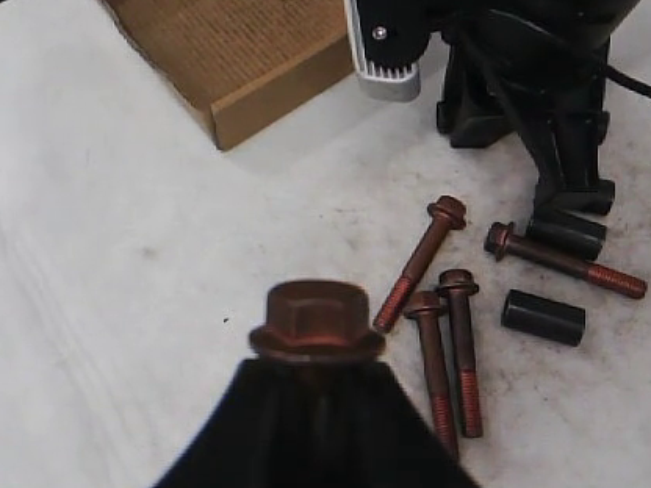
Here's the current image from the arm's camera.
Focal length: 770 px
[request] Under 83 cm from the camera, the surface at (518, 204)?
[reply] yes
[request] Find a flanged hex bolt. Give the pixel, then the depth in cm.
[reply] (316, 322), 11.4 cm
